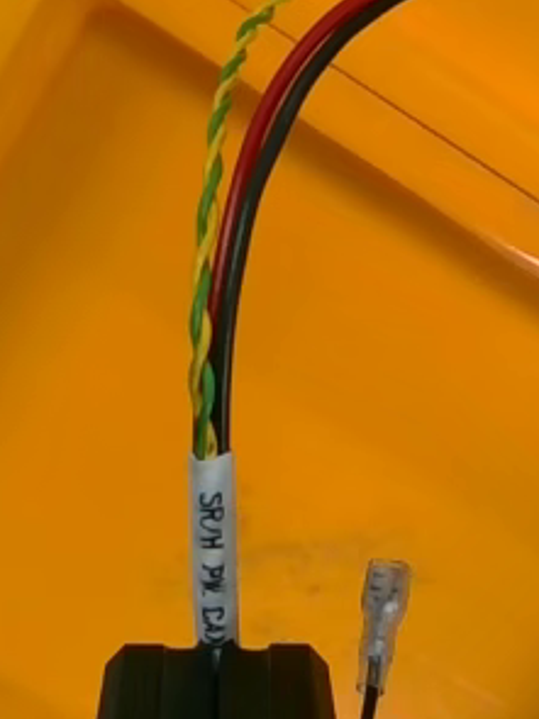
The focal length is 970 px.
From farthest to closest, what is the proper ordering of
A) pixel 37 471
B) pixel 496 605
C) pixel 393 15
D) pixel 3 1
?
pixel 496 605, pixel 37 471, pixel 393 15, pixel 3 1

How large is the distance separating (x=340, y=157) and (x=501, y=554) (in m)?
0.152

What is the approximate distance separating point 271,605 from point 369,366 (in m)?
0.094

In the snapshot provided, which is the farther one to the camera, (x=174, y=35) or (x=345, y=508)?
(x=345, y=508)

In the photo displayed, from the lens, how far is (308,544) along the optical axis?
0.350m

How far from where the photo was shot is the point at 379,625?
1.178 feet

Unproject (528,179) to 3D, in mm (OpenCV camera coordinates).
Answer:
(66, -46, 246)

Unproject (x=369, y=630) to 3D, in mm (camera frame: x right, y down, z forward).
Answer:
(35, 94, 360)

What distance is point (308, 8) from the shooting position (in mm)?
233

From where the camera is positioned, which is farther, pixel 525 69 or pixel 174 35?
pixel 525 69

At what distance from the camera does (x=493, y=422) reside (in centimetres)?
33.8

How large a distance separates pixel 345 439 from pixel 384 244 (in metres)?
0.069

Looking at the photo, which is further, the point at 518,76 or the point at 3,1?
the point at 518,76

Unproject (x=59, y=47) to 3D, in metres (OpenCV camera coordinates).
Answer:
(-0.065, -0.097, 0.288)

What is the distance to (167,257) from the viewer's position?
31.5 cm

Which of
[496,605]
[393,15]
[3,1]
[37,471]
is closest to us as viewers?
[3,1]

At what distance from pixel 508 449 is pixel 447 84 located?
0.148m

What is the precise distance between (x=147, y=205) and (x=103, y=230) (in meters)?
0.017

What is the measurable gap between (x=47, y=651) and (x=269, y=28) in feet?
0.789

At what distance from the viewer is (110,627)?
35.9 centimetres

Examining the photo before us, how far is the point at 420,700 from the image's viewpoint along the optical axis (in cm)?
37.2

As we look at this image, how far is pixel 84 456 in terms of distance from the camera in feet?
1.106

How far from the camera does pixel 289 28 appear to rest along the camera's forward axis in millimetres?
231
